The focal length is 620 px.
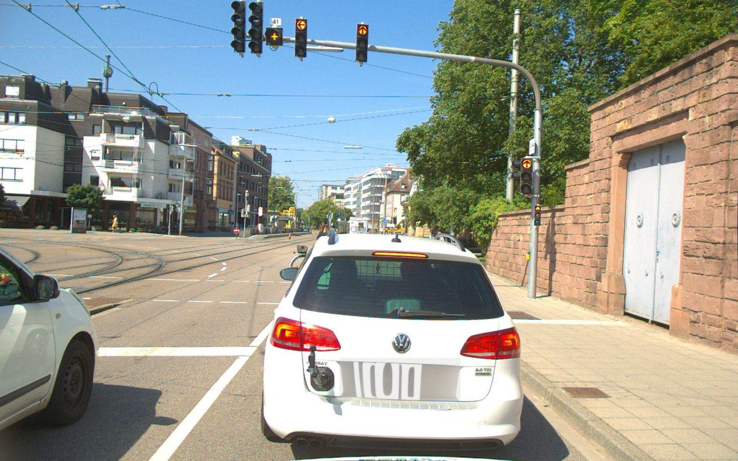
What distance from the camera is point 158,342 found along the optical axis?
25.7ft

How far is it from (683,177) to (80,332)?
873cm

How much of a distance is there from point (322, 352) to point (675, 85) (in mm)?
8147

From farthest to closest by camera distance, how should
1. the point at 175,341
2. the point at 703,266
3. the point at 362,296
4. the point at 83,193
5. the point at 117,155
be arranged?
the point at 117,155, the point at 83,193, the point at 703,266, the point at 175,341, the point at 362,296

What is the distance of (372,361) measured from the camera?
3.44m

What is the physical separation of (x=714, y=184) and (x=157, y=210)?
70188mm

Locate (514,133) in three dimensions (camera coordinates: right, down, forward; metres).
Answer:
(5.43, -3.46, 24.22)

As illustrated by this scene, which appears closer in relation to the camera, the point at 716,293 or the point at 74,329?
the point at 74,329

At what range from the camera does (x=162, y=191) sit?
240 ft

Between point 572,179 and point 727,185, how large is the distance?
5987mm

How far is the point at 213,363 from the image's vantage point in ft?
22.1

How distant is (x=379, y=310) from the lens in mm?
3731

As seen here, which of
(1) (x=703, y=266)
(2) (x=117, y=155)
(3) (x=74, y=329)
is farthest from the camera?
(2) (x=117, y=155)

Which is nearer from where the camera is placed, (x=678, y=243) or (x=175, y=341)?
(x=175, y=341)

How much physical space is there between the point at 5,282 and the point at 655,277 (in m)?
9.52

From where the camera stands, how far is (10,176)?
63.5 meters

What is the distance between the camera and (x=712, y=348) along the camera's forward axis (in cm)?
797

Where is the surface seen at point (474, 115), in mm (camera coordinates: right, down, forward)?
(3954, -4218, 24661)

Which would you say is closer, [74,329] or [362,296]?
[362,296]

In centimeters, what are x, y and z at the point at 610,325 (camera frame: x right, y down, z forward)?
(380, 151, 999)

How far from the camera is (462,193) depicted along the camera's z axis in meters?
38.4

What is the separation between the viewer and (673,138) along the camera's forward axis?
9.83 metres

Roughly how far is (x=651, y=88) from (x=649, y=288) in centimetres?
320
